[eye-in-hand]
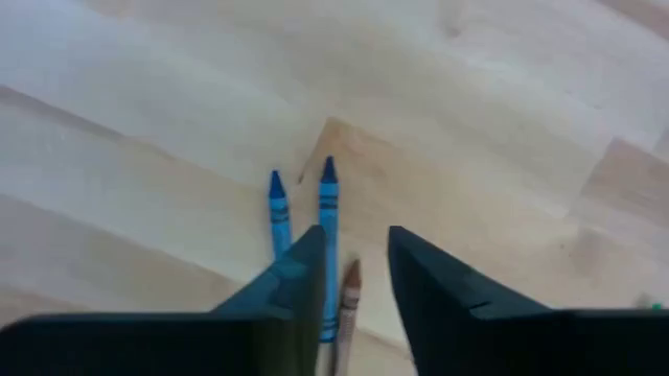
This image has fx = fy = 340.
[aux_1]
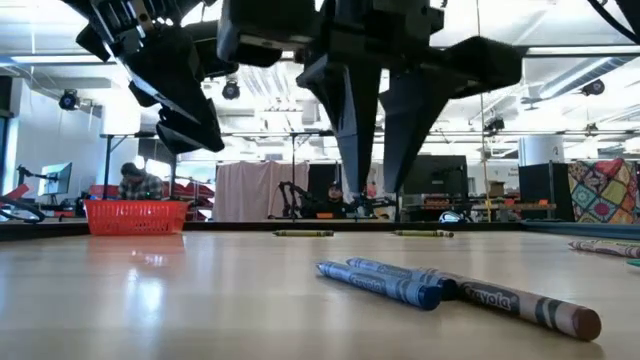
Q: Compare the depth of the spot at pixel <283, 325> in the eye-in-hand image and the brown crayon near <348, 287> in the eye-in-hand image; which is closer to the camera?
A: Pretty sure it's the spot at pixel <283, 325> in the eye-in-hand image.
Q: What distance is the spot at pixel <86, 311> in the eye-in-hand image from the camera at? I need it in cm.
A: It's roughly 16.6 cm from the lens.
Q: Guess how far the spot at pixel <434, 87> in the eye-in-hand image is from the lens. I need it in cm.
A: Around 14.5 cm.
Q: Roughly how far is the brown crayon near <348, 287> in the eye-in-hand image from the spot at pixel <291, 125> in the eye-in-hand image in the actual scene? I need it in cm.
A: I get 8.2 cm.
